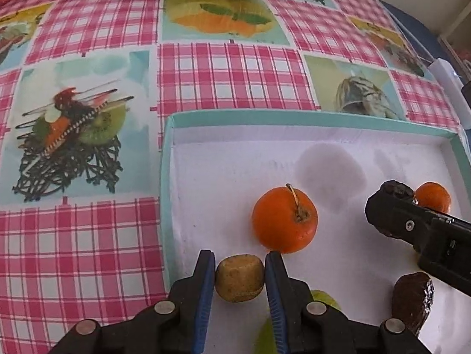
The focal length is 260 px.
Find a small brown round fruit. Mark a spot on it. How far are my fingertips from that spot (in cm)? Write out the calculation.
Where the fingertips would meet: pixel (236, 256), depth ≈ 13.1 cm
Small brown round fruit: pixel (239, 278), depth ≈ 11.3 cm
Ahead = object depth - fingertip depth = 11.3 - 13.1 = -1.8 cm
Right of the fingertips ≈ 0.1 cm
Down from the fingertips ≈ 0.6 cm
Straight-line distance = √(ahead² + right² + down²) = √((-1.8)² + 0.1² + 0.6²) = 1.9 cm
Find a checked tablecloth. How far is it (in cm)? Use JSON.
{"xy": [69, 126], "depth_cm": 14.8}
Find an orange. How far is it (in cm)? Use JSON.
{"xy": [284, 218], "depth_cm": 12.7}
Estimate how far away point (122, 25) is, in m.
0.181
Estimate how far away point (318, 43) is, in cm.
22.4
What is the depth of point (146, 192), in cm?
14.7
